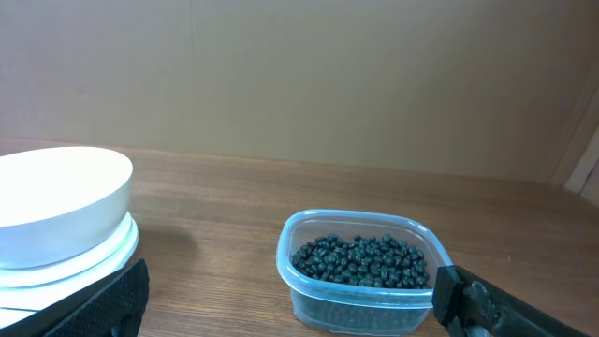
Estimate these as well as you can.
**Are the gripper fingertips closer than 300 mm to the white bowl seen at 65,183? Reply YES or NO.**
NO

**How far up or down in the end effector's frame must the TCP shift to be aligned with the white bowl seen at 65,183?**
103 mm down

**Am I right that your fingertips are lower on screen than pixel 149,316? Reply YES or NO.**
NO

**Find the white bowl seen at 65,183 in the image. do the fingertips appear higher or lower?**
lower

